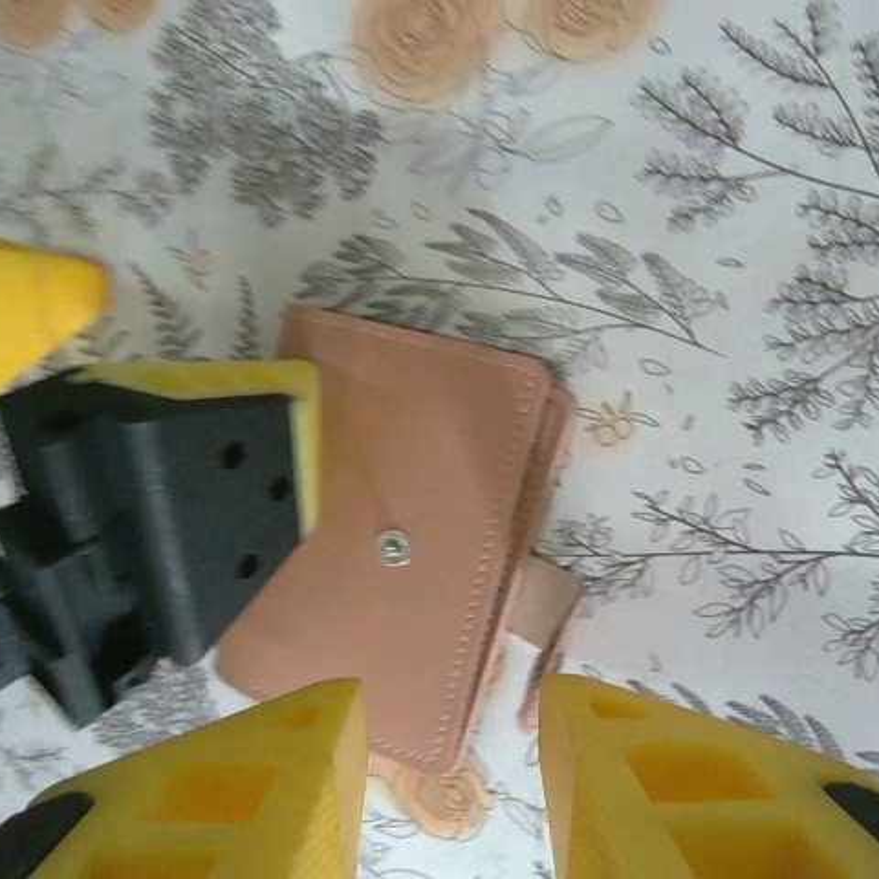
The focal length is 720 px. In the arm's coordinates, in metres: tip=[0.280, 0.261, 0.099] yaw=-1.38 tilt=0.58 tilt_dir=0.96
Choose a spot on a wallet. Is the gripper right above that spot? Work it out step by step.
Wallet: pixel (445, 431)
Going straight down, the gripper lands at: (597, 577)
Error right in the image ≈ -0.033 m
Error up in the image ≈ 0.035 m
Image right, in the arm's axes = (cos(yaw), sin(yaw)) = (cos(-1.38), sin(-1.38)) = (0.190, -0.982)
Image up, in the arm's axes = (-sin(yaw), cos(yaw)) = (0.982, 0.190)
Move = error right × image right + error up × image up = -0.033 × (0.190, -0.982) + 0.035 × (0.982, 0.190) = (0.028, 0.039) m
Target = tip + move = (0.280, 0.261) + (0.028, 0.039) = (0.308, 0.300) m
Distance to move = √(0.028² + 0.039²) = 0.048 m
Lined up (within 0.02 m)? 0.048 ≥ 0.02, so no
